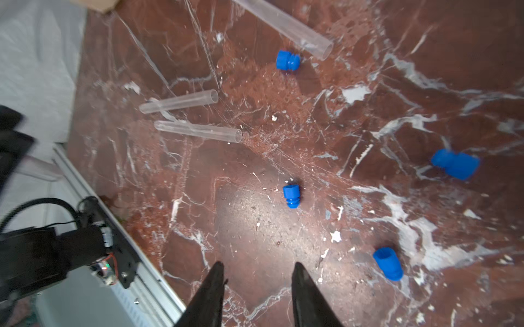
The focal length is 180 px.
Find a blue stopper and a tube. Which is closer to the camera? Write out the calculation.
Blue stopper: at (384, 256), depth ≈ 15.0 cm
Tube: at (299, 33), depth ≈ 18.2 cm
Compare the depths: 15.0 < 18.2
Closer to the camera: blue stopper
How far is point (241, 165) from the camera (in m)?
0.22
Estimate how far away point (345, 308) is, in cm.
17.6
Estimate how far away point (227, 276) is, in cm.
24.0
